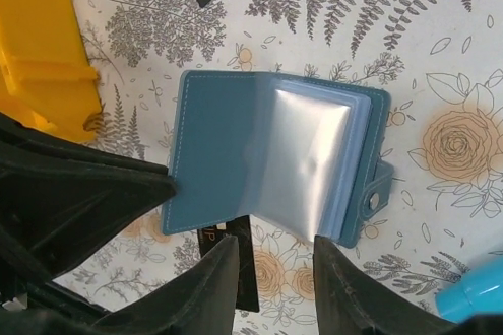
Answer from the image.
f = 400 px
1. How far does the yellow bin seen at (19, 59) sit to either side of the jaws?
Should be 186 millimeters left.
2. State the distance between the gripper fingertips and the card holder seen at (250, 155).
The gap is 124 millimeters.
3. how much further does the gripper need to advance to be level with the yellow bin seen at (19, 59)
The yellow bin seen at (19, 59): 176 millimeters.
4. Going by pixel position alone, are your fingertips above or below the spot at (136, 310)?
The fingertips appear above the spot at (136, 310) in the frame.
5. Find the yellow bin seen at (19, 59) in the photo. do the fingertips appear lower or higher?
In the photo, the fingertips appear lower than the yellow bin seen at (19, 59).
